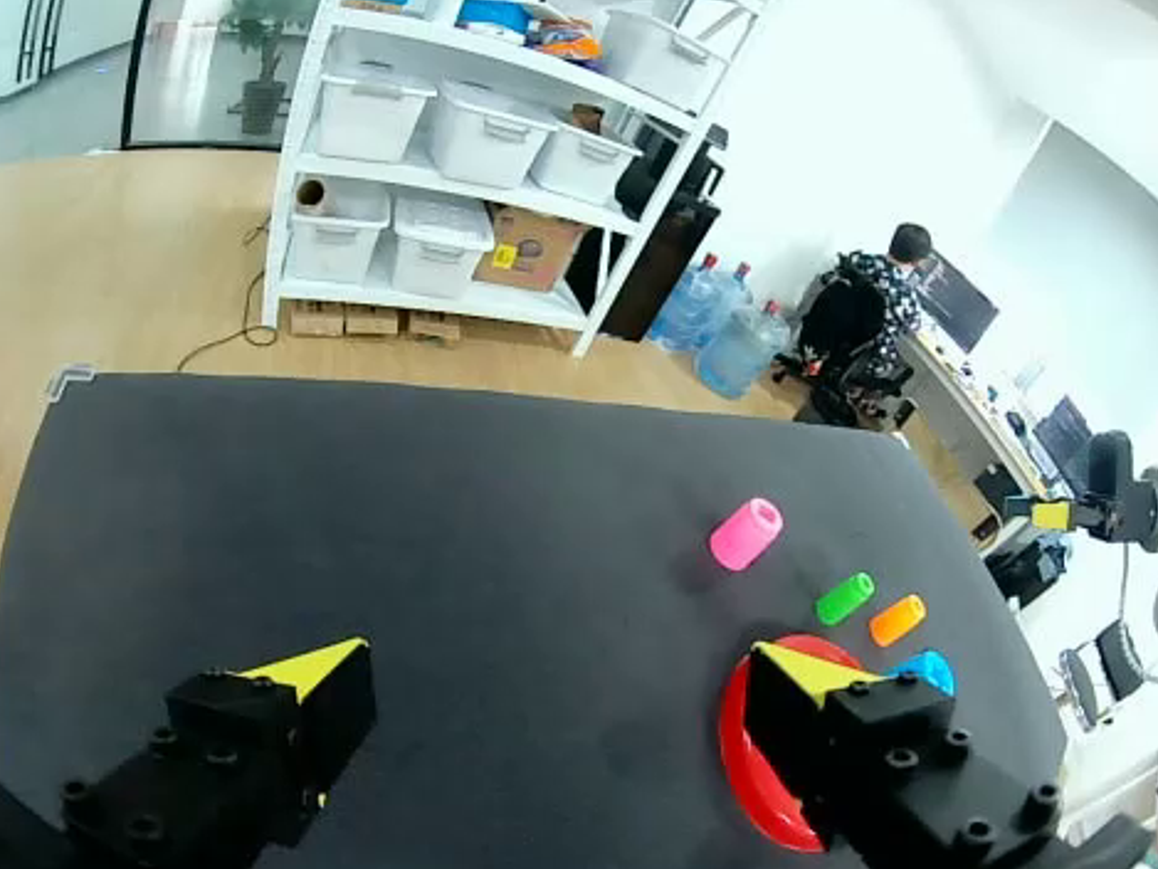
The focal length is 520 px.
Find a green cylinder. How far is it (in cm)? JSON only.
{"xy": [845, 593], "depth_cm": 40.0}
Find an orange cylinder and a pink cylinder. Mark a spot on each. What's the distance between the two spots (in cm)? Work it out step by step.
Orange cylinder: at (897, 620), depth ≈ 41.0 cm
Pink cylinder: at (741, 532), depth ≈ 39.7 cm
Gap in the image plane ≈ 20.7 cm
Depth gap = 41.0 − 39.7 = 1.3 cm
Straight-line distance = √(gap in the image plane² + depth gap²) = √(20.7² + 1.3²) = 20.7 cm
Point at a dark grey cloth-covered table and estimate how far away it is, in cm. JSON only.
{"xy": [386, 546], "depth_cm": 29.5}
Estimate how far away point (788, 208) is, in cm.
218.6
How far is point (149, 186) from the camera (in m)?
1.576
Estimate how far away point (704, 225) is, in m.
1.792
